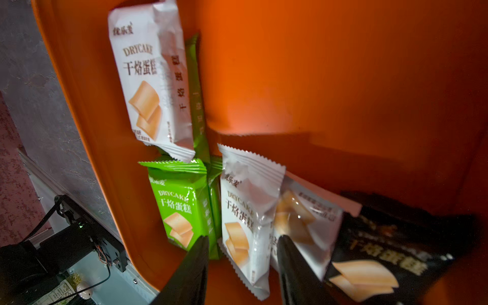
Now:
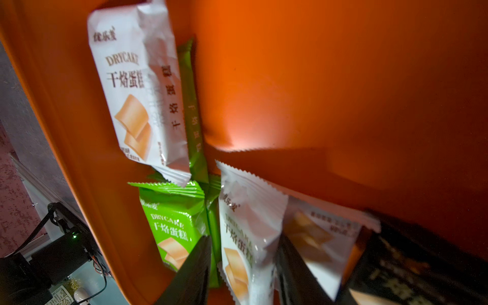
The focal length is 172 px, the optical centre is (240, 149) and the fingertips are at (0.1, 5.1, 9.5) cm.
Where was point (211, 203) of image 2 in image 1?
[212, 181]
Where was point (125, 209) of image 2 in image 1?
[135, 188]
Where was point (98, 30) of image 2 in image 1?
[118, 26]
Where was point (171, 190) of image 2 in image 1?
[176, 168]
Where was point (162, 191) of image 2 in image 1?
[169, 169]
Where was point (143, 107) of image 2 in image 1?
[155, 91]
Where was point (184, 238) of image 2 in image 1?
[188, 212]
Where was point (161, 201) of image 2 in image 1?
[168, 178]
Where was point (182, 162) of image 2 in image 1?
[187, 142]
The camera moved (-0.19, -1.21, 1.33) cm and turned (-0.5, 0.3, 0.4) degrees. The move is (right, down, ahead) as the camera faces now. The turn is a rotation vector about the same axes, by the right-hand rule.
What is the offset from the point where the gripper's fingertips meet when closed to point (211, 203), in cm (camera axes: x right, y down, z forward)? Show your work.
Match in image 1: (212, 181)
Lens distortion: small
Without the rotation = (212, 181) rotated by (0.5, -0.3, -0.4) degrees = (211, 180)
Shift in y = 180 - 203 = -23 px
Pixels from centre = 180 - 149 = 31 px
Depth = (focal length * move down - pixels from centre * move ahead) / shift = (172 * (-1.21) - 31 * 1.33) / (-23) = (-208.12 - 41.23) / (-23) = -249.35 / (-23) = 10.8 cm
Right of the camera: about -1.9 cm
Down from the camera: about 3.2 cm
Offset = (right, down, depth) - fingertips = (-1.9, 3.2, 10.8) - (0.1, 5.1, 9.5) = (-2.0, -1.9, 1.3) cm
Between the fingers? no
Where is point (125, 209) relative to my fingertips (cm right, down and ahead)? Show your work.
Match in image 1: (135, 188)
Lens distortion: small
Without the rotation = (135, 188) rotated by (0.5, -0.3, -0.4) degrees = (134, 187)
Shift in y = 187 - 209 = -22 px
Pixels from centre = 187 - 149 = 38 px
Depth = (focal length * move down - pixels from centre * move ahead) / shift = (172 * (-1.21) - 38 * 1.33) / (-22) = (-208.12 - 50.54) / (-22) = -258.66 / (-22) = 11.8 cm
Right of the camera: about -8.0 cm
Down from the camera: about 3.8 cm
Offset = (right, down, depth) - fingertips = (-8.0, 3.8, 11.8) - (0.1, 5.1, 9.5) = (-8.1, -1.3, 2.3) cm
Between the fingers? no
